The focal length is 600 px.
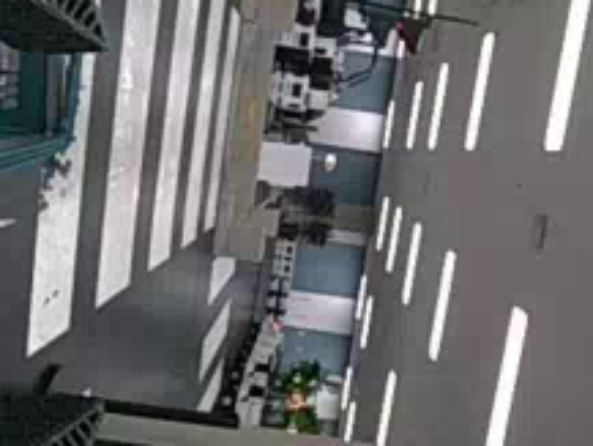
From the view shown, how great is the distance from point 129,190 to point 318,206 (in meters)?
11.804

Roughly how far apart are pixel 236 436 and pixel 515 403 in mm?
2095

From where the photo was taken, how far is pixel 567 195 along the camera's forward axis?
12.398 ft

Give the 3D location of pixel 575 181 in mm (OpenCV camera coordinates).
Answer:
(1782, -262, 3687)

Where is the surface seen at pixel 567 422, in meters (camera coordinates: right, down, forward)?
(1.540, 1.138, 3.276)

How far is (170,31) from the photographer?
3866mm

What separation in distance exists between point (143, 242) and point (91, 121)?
4.264 feet

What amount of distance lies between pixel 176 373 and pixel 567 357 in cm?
349.5

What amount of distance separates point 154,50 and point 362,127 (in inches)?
468.91

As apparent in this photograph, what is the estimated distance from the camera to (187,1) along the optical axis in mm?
4142

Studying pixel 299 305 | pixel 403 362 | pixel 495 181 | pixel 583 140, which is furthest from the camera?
pixel 299 305

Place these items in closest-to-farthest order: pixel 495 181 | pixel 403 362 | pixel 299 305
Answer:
pixel 495 181 < pixel 403 362 < pixel 299 305

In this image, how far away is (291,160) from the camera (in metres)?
8.950

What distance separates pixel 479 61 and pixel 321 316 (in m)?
10.395

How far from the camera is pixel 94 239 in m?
3.092

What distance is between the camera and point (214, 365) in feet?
26.098

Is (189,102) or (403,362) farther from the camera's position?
(403,362)

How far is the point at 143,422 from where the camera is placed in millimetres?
3155

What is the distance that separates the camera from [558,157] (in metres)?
4.015

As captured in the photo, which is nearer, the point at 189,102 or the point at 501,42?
the point at 189,102

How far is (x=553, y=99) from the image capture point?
4245 millimetres

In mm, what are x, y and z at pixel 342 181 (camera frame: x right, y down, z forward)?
(1226, -1063, 15390)

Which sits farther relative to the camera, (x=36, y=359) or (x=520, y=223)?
(x=520, y=223)
